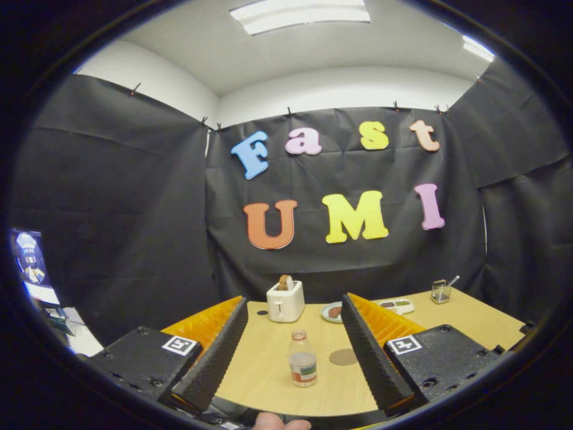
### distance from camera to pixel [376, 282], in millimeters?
918 mm

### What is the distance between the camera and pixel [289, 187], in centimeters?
114.8 cm

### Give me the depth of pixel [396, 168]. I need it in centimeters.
104.4 cm

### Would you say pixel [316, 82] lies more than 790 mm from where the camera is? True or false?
true

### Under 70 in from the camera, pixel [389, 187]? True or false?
true

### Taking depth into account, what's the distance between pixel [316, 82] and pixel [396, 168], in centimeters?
157.1 cm

